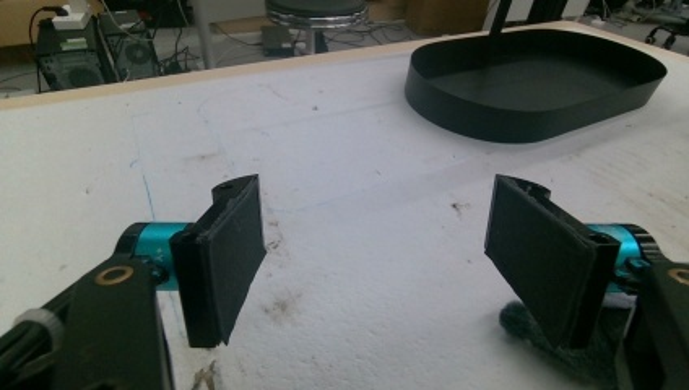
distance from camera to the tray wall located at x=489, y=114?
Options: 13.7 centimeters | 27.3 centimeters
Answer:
27.3 centimeters
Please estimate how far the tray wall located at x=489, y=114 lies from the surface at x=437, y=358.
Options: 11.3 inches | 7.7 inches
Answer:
7.7 inches
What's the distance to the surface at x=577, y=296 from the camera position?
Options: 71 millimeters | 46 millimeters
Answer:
71 millimeters
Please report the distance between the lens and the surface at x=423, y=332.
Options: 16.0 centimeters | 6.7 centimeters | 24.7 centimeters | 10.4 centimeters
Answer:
16.0 centimeters
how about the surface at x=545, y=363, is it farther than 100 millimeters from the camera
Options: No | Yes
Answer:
Yes
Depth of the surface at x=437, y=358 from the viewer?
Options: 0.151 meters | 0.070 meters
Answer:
0.151 meters
